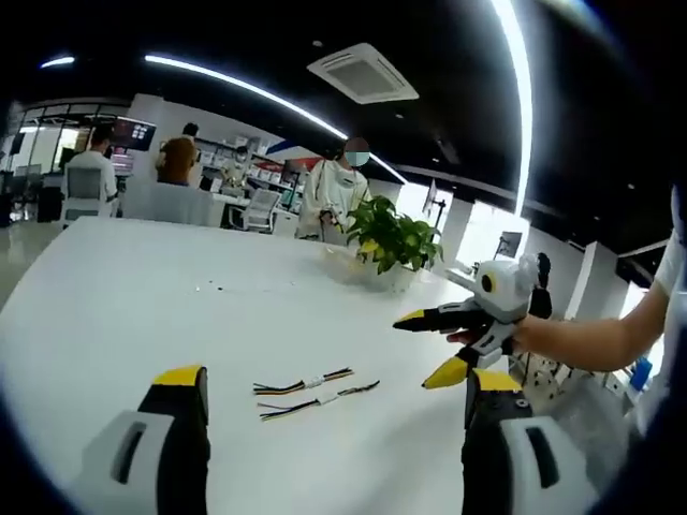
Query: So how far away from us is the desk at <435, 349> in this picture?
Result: 48.6 cm.
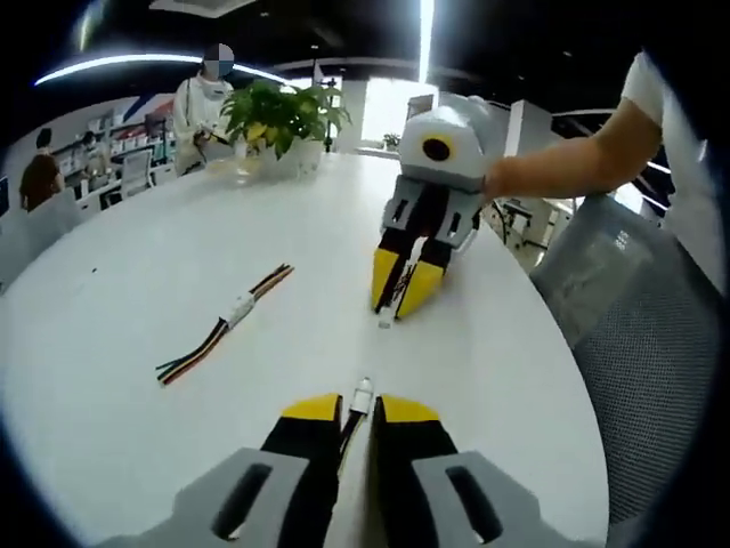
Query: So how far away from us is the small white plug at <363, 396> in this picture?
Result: 12.3 cm.
